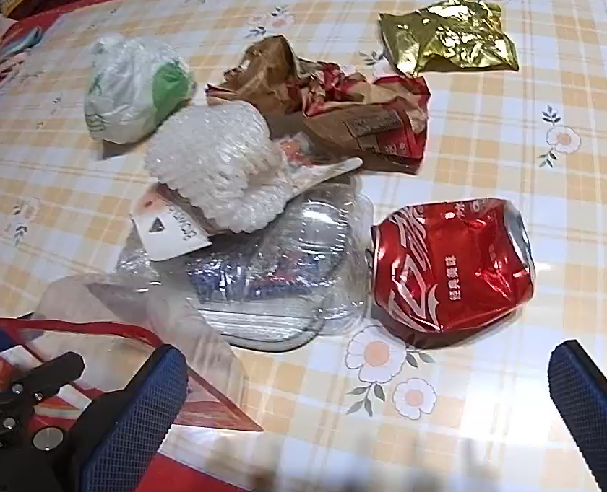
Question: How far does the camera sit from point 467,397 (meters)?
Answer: ~0.252 m

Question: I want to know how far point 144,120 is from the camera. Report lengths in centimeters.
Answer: ~41.6 cm

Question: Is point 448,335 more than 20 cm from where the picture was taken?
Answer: yes

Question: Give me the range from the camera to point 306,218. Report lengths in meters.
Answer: ~0.298 m

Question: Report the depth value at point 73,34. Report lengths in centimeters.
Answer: ~67.0 cm

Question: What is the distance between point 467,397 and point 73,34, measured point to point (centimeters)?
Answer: ~82.5 cm

